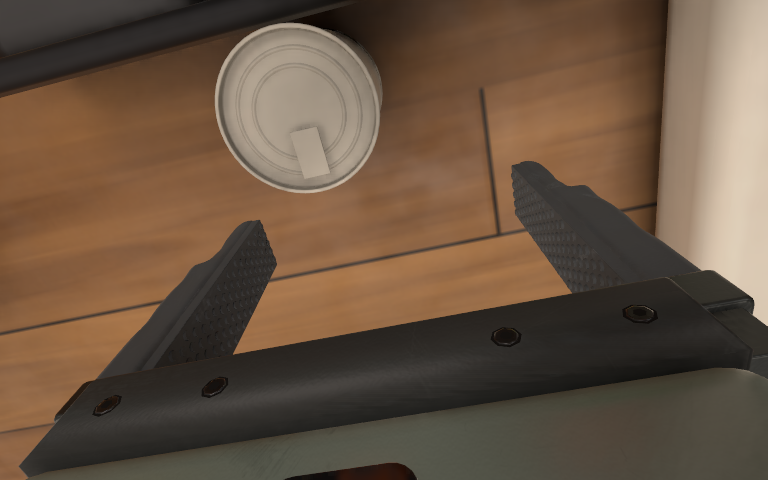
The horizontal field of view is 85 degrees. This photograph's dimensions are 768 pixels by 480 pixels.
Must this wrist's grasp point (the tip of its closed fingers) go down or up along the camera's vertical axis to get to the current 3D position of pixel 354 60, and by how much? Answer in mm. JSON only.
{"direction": "up", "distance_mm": 71}

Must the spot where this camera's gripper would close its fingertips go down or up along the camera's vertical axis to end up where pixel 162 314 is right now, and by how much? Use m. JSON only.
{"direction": "down", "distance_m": 0.032}

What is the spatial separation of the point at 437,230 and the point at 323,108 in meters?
0.151

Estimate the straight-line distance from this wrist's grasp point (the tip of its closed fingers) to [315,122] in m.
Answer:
0.060

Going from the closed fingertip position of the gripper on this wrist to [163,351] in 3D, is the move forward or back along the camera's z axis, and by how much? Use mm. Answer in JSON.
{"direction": "back", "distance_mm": 78}

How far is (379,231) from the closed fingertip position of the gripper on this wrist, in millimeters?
135

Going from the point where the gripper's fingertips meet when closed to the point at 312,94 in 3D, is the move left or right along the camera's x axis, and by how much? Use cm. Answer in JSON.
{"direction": "left", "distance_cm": 3.5}

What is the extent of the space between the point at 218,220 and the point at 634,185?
0.310m

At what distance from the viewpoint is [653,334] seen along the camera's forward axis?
0.061m

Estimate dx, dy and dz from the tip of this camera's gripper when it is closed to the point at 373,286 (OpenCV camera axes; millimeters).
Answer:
(-10, 48, 157)

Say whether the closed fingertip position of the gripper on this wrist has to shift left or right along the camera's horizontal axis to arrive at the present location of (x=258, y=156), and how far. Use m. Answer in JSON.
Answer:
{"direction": "left", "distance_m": 0.064}

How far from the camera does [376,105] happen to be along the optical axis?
7.62 inches

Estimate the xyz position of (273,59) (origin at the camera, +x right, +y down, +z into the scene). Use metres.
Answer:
(-0.050, -0.082, 0.189)

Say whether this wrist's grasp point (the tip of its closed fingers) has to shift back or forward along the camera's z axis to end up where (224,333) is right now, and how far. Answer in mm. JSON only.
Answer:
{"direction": "back", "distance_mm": 49}

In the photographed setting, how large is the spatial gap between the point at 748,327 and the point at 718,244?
0.742 ft

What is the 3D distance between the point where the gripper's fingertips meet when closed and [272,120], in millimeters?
75

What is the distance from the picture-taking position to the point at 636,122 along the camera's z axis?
283 mm

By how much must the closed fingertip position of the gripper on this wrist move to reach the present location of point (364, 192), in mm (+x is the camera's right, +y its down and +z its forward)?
(-16, -25, 122)

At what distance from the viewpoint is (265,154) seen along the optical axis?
20.8cm

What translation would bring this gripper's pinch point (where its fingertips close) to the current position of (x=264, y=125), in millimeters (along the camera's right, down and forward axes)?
(-60, -45, 17)
